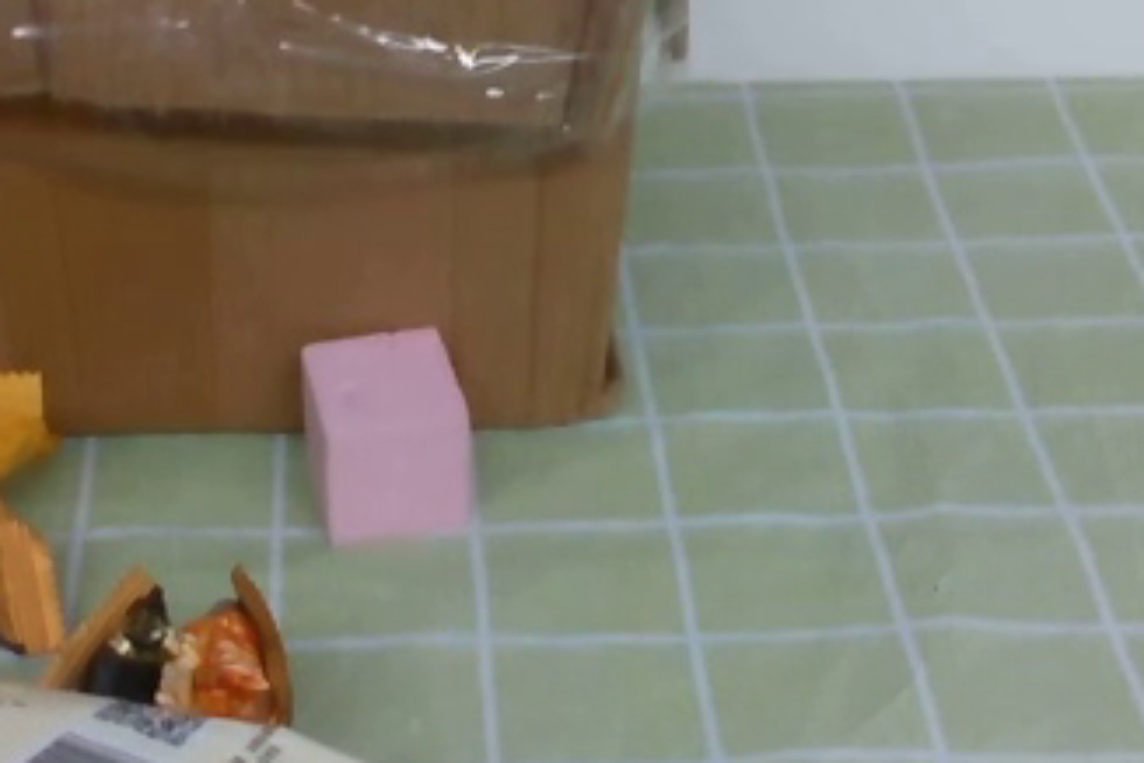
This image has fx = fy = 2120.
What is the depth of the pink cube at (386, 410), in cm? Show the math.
Real span ≈ 5.0 cm
Endpoints: (378, 338), (402, 536)
Span in the image = √((402 - 378)² + (536 - 338)²) = 199 px
Distance = focal length · real span / span in the image = 2120 · 5.0 / 199 = 53.3 cm
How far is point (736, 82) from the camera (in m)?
0.689
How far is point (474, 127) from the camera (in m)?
0.489
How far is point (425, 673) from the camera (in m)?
0.490
